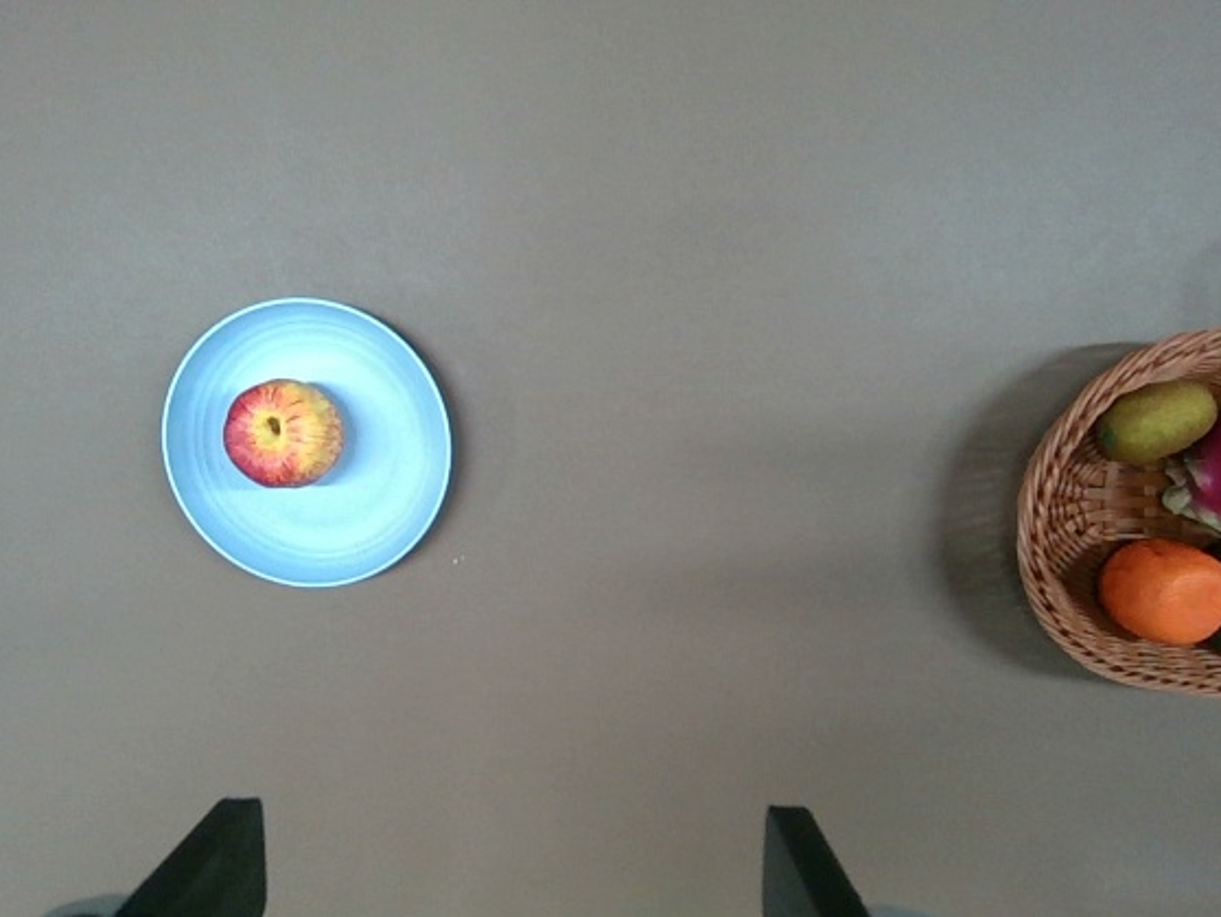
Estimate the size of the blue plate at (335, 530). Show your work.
True size ~ 19.8 cm
Edges: (306, 298), (306, 585)
Size in pixels = 585 - 298 = 287 px
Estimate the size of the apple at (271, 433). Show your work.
True size ~ 7.3 cm
Edges: (224, 433), (342, 433)
Size in pixels = 342 - 224 = 118 px
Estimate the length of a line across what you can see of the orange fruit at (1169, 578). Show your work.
True size ~ 6.9 cm
Edges: (1147, 640), (1183, 543)
Size in pixels = sqrt((1183 - 1147)**2 + (640 - 543)**2) = 103 px
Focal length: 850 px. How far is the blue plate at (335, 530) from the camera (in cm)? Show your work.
Distance = focal length * true size / size in pixels = 850 * 19.8 / 287 = 58.6 cm
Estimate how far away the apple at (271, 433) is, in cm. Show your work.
Distance = focal length * true size / size in pixels = 850 * 7.3 / 118 = 52.6 cm
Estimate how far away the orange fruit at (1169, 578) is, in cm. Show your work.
Distance = focal length * true size / size in pixels = 850 * 6.9 / 103 = 56.9 cm
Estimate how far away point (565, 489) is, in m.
0.614
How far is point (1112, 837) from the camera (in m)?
0.677
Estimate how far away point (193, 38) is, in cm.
54.9
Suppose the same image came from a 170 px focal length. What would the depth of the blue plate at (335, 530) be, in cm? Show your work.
Distance = focal length * true size / size in pixels = 170 * 19.8 / 287 = 11.7 cm
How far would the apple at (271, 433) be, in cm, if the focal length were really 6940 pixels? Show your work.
Distance = focal length * true size / size in pixels = 6940 * 7.3 / 118 = 429.3 cm
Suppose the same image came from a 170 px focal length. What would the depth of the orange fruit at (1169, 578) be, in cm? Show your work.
Distance = focal length * true size / size in pixels = 170 * 6.9 / 103 = 11.4 cm
